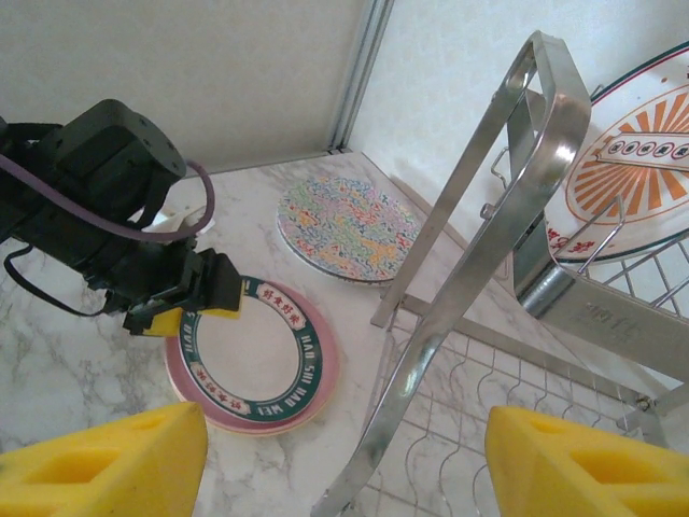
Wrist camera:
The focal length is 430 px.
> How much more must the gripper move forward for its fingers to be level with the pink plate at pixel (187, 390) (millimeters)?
268mm
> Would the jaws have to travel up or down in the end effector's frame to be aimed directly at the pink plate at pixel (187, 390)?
down
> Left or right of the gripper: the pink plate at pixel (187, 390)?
left
